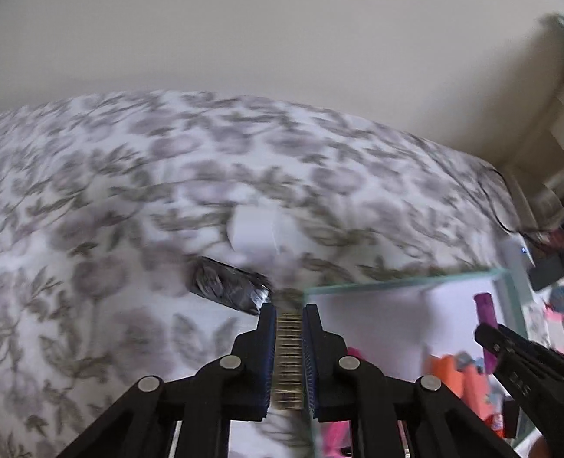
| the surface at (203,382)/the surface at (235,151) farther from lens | The surface at (235,151) |
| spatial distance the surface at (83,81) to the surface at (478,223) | 74 cm |
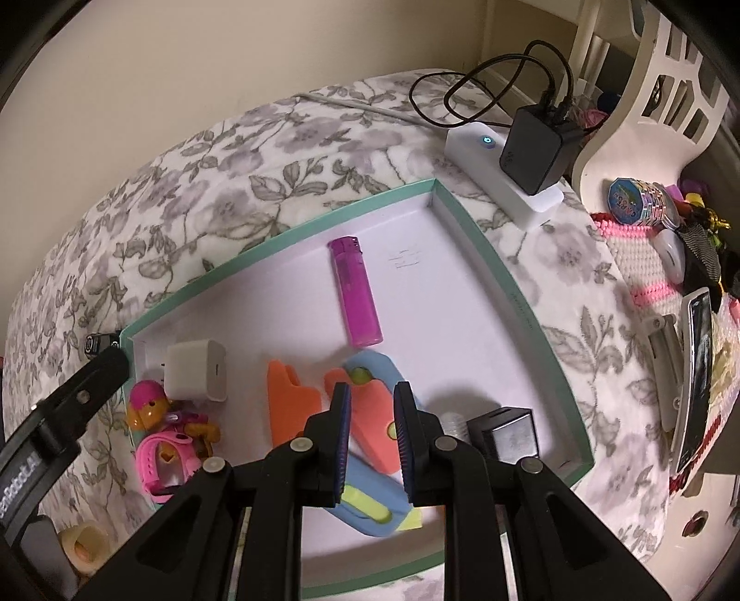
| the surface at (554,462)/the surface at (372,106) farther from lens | The surface at (372,106) |
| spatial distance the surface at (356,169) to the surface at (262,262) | 12 cm |
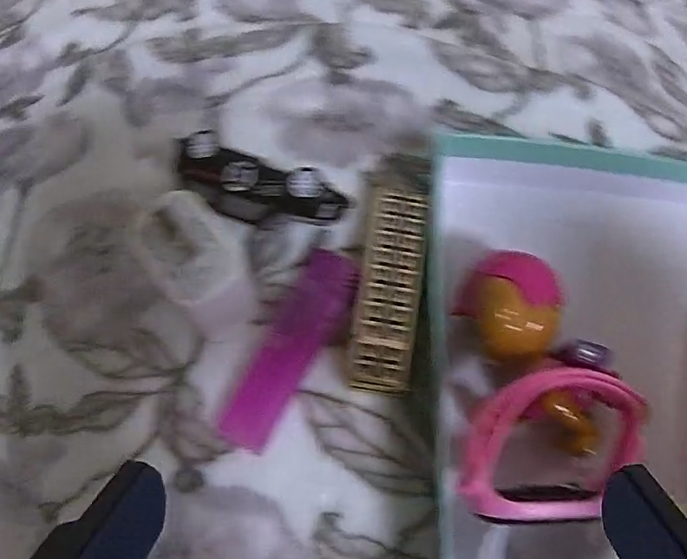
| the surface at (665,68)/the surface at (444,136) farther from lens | The surface at (665,68) |
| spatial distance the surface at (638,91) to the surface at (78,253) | 30 cm |
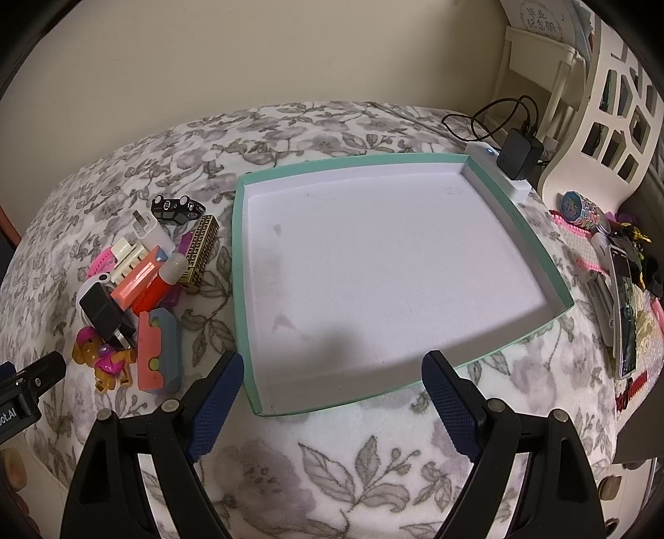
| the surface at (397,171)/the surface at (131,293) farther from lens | The surface at (397,171) |
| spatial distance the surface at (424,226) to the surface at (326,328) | 14 cm |
